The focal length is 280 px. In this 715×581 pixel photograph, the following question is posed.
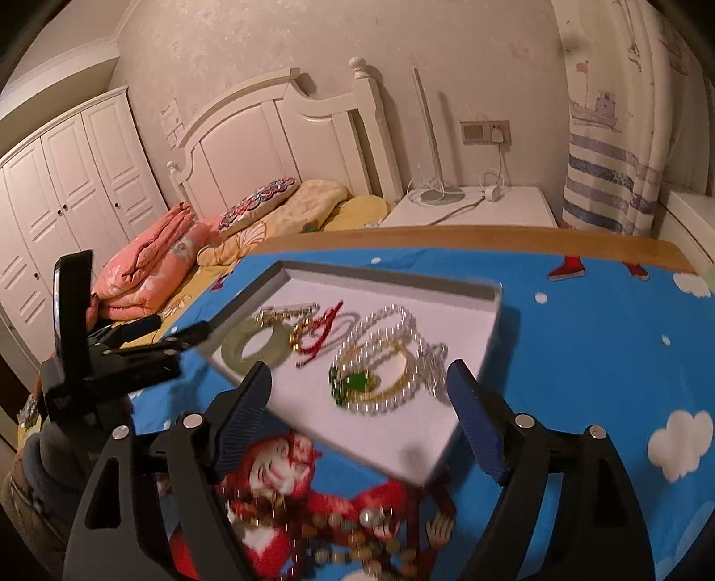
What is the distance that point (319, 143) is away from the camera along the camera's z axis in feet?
3.27

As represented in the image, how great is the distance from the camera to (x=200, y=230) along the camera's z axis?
43.89 inches

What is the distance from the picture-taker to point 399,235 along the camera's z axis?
397 mm

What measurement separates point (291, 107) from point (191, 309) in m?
0.95

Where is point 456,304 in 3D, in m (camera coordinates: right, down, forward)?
(0.091, 0.008, 0.246)

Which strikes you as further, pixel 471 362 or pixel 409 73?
pixel 409 73

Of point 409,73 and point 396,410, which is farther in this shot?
point 409,73

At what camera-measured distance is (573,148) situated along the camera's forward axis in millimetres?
465

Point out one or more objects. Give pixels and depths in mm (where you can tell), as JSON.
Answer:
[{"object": "striped curtain", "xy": [603, 188]}, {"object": "folded pink quilt", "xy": [148, 266], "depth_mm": 855}, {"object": "shallow white tray", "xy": [384, 274], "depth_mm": 281}, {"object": "white nightstand", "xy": [483, 206], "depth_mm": 740}, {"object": "green-stone pendant", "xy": [355, 382], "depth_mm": 205}, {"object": "pale green bangle", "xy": [233, 347]}]

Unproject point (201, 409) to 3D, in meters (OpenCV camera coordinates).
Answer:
(-0.162, 0.117, 0.232)

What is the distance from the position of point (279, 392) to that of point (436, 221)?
2.103 feet

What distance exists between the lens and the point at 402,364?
21.6 centimetres

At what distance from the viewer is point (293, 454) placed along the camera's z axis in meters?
0.18

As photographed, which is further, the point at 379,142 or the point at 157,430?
the point at 379,142

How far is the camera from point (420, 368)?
201mm

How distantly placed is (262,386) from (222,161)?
1.55 metres

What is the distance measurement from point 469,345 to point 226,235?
41.47 inches

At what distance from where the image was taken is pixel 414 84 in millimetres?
687
